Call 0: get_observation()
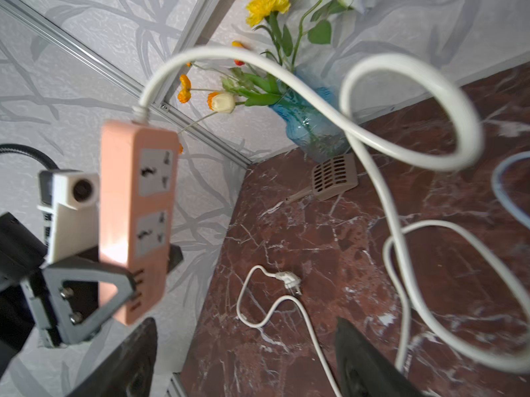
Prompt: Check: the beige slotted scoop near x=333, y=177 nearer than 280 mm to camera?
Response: No

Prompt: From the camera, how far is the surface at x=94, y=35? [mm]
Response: 544 mm

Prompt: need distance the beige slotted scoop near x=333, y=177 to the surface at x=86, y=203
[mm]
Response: 439 mm

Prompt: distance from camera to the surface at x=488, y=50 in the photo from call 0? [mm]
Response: 389 mm

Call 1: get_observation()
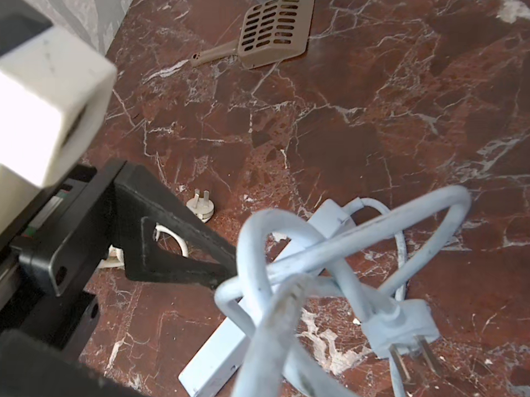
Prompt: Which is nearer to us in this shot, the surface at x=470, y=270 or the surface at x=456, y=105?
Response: The surface at x=470, y=270

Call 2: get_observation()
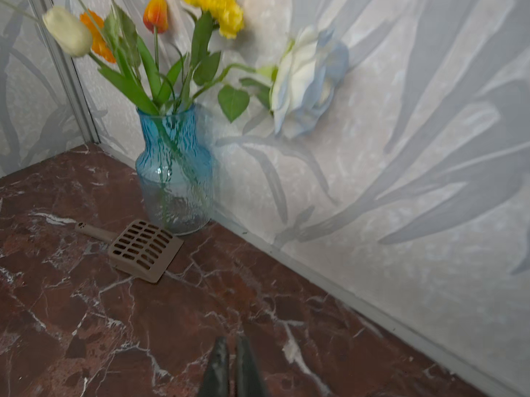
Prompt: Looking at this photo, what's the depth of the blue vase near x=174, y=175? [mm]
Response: 377 mm

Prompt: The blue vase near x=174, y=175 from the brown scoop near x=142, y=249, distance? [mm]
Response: 119 mm

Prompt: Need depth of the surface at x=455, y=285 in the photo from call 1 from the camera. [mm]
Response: 338 mm

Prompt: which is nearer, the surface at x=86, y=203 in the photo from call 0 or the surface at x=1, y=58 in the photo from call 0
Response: The surface at x=86, y=203 in the photo from call 0

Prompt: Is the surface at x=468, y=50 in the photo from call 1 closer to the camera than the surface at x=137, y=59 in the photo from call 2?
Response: No

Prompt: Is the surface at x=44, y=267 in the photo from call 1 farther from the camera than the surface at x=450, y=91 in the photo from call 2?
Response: No

